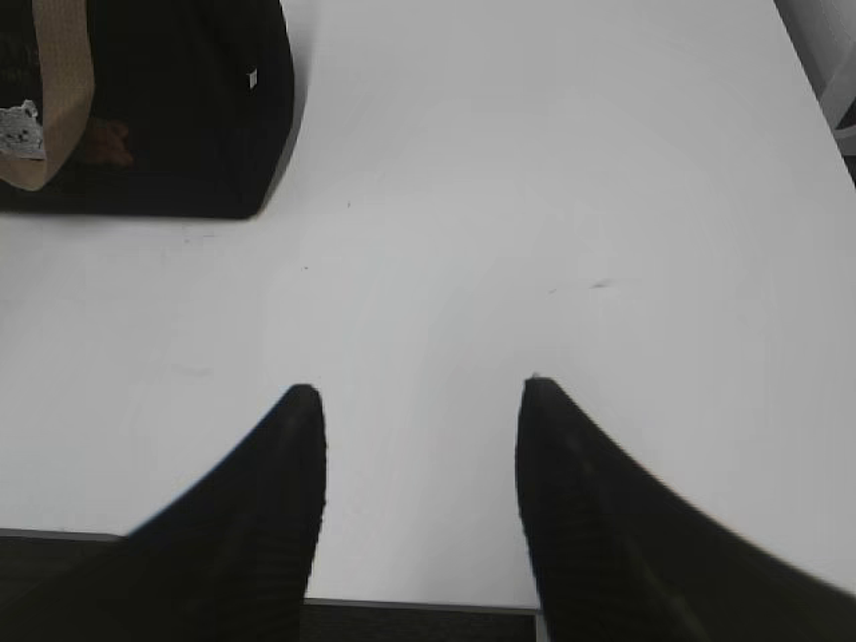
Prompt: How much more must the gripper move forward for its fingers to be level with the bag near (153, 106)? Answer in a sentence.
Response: Along the gripper's pointing direction, the bag near (153, 106) lies ahead of the fingertips by 278mm.

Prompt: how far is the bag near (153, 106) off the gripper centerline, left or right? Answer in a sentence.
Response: The lateral offset of the bag near (153, 106) from the gripper fingertips is 144mm to the left.

